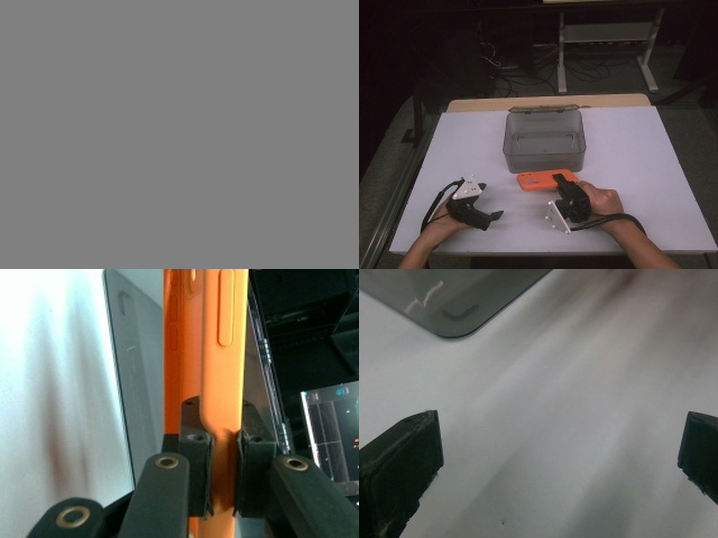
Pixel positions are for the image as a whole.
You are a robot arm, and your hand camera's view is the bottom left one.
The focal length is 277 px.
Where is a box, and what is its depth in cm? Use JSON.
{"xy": [136, 373], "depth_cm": 22.1}
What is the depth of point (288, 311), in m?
1.431
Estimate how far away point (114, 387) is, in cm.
19.1
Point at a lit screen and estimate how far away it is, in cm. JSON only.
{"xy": [343, 437], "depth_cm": 148.9}
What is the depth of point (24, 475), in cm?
11.6
